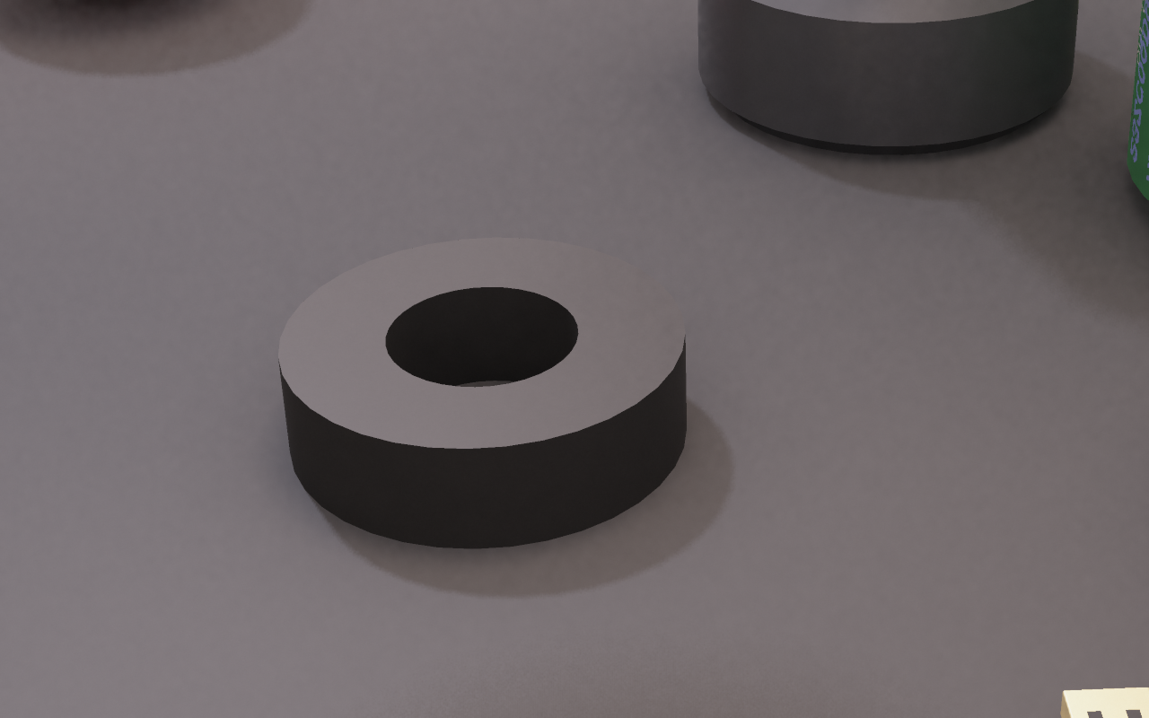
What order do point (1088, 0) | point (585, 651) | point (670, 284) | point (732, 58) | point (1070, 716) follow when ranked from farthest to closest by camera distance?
point (1088, 0) → point (732, 58) → point (670, 284) → point (585, 651) → point (1070, 716)

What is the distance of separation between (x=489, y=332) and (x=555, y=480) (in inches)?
1.92

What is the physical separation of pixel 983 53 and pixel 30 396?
197 millimetres

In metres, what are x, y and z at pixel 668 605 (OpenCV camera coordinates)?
(0.014, 0.037, 0.349)

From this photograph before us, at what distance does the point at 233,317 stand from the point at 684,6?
164mm

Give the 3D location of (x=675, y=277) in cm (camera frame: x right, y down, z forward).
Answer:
(1.9, -1.5, 43.4)

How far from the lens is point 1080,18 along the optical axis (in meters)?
0.53

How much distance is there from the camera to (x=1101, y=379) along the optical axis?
39.8 centimetres

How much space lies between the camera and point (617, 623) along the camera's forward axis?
1.135 feet

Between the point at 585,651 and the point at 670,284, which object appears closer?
the point at 585,651

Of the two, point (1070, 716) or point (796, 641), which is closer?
point (1070, 716)

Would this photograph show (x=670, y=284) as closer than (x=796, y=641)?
No

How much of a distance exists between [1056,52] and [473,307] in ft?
0.49

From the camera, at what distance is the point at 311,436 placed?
1.209ft

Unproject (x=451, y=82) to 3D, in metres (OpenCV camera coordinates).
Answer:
(-0.027, -0.062, 0.512)

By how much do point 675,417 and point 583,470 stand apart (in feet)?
0.08

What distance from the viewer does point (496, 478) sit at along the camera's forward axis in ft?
1.17

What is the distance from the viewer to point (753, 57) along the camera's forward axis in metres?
0.47

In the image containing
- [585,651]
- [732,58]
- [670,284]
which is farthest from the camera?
[732,58]

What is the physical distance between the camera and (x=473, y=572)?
1.175 ft

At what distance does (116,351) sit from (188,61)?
12.7cm

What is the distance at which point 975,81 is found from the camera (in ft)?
1.52

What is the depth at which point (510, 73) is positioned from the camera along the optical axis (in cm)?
51.5
